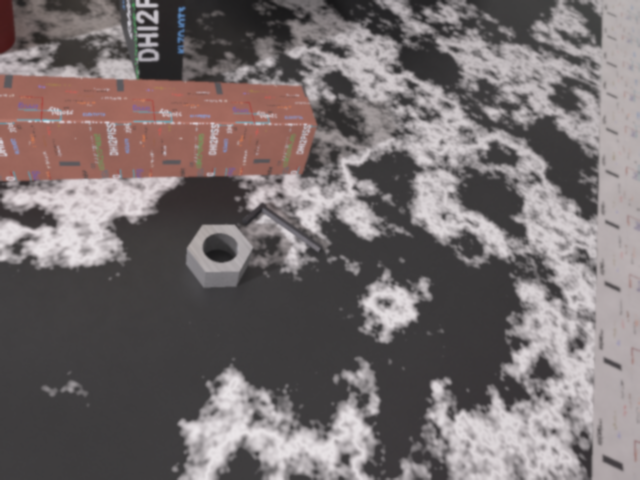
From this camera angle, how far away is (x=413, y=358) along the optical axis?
0.983ft

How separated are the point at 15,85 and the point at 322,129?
0.672 ft

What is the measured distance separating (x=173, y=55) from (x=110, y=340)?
20.6cm

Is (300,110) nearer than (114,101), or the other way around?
(114,101)

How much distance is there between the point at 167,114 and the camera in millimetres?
299

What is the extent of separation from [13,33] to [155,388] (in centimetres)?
28.1

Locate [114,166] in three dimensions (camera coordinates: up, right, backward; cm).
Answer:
(4.5, -12.6, -31.4)

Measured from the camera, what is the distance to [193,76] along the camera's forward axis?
15.62 inches

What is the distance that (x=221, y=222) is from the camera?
1.060 feet

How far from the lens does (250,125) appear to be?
0.313 m

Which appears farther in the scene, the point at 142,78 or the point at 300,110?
the point at 142,78

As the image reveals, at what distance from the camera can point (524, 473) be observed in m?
0.275

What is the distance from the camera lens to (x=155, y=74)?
36.9 cm

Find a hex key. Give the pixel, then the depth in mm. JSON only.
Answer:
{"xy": [283, 223], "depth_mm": 329}

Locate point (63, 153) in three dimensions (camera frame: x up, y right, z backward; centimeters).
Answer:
(5.0, -14.8, -29.6)

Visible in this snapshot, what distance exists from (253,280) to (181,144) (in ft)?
0.308

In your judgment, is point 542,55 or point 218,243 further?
point 542,55

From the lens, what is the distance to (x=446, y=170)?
1.327 feet
